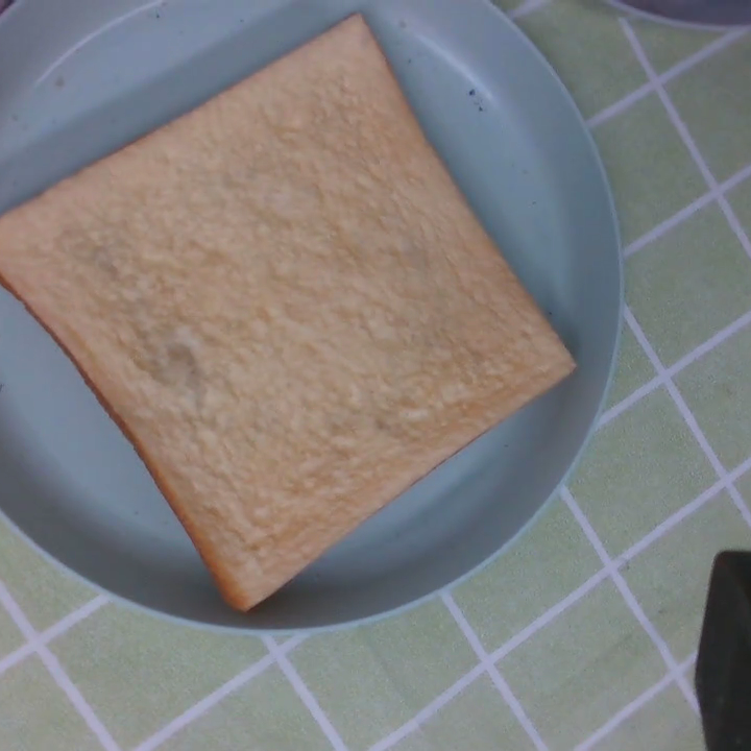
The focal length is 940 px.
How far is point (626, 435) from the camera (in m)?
0.293
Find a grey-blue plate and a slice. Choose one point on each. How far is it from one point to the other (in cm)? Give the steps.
Grey-blue plate: at (88, 69), depth ~ 25.1 cm
Slice: at (259, 272), depth ~ 24.4 cm
Gap across the image ~ 7.2 cm
Depth gap = 25.1 - 24.4 = 0.7 cm
Total distance = sqrt(gap across the image**2 + depth gap**2) = sqrt(7.2**2 + 0.7**2) = 7.2 cm
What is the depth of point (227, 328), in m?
0.241
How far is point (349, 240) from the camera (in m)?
0.250
